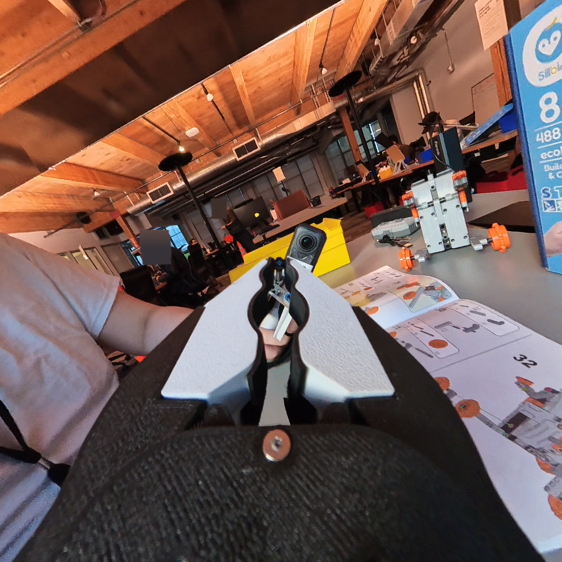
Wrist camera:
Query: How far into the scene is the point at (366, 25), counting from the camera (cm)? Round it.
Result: 417cm
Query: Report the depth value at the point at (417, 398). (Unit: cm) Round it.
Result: 6cm
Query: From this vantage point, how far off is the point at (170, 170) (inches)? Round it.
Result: 113in
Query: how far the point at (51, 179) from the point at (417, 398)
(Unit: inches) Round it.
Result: 238in
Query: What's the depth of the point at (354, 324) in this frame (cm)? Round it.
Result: 9cm
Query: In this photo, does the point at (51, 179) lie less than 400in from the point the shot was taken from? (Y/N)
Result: Y
